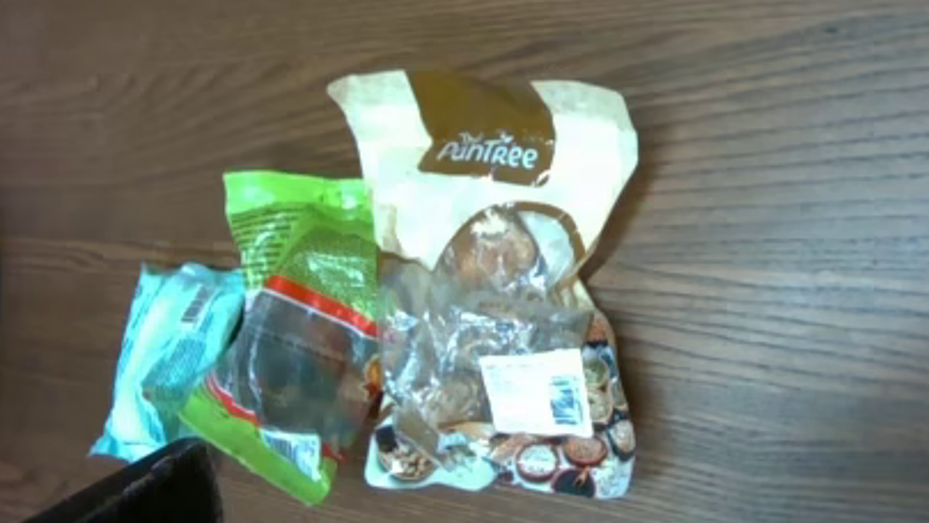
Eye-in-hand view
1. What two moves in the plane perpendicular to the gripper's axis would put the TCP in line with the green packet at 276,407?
left by 15.4 centimetres; down by 17.9 centimetres
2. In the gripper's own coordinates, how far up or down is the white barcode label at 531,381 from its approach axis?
down by 14.3 centimetres
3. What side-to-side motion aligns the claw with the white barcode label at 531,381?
left by 2.1 centimetres
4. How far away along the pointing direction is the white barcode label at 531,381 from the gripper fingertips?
20.5 centimetres
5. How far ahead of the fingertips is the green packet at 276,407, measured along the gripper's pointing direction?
23.0 centimetres
